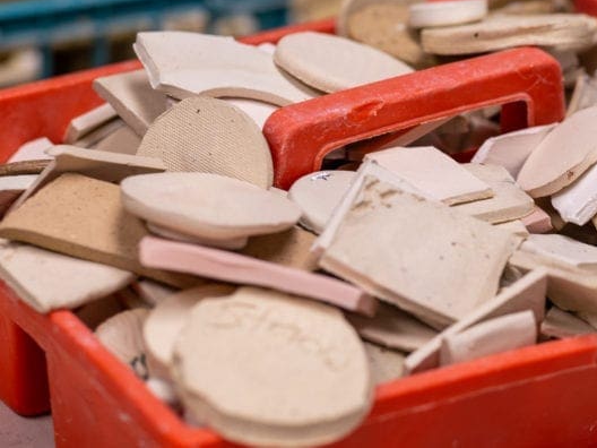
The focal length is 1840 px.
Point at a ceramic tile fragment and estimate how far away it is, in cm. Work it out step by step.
Position in the image: (251, 273)
Edge pixels: (140, 248), (373, 302)
Size in the image = sqrt((373 - 140)^2 + (302 - 248)^2) = 239 px
Physical size: about 8.8 cm
Depth = focal length * physical size / size in the image = 1840 * 8.8 / 239 = 67.7 cm
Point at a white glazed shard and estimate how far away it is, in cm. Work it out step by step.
Position in the image: (214, 69)
Edge pixels: (135, 49), (316, 94)
Size in the image = sqrt((316 - 135)^2 + (94 - 49)^2) = 187 px
Physical size: about 8.0 cm
Depth = focal length * physical size / size in the image = 1840 * 8.0 / 187 = 78.7 cm
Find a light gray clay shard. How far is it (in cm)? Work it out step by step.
Position in the image: (418, 253)
Edge pixels: (337, 231), (498, 276)
Size in the image = sqrt((498 - 337)^2 + (276 - 231)^2) = 167 px
Physical size: about 6.4 cm
Depth = focal length * physical size / size in the image = 1840 * 6.4 / 167 = 70.5 cm
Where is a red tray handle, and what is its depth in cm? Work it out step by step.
Position in the image: (416, 106)
Edge pixels: (267, 138), (559, 72)
Size in the image = sqrt((559 - 267)^2 + (138 - 72)^2) = 299 px
Physical size: about 12.7 cm
Depth = focal length * physical size / size in the image = 1840 * 12.7 / 299 = 78.2 cm
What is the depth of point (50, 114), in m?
0.83
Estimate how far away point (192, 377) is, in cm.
64.1
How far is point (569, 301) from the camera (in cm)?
71.7
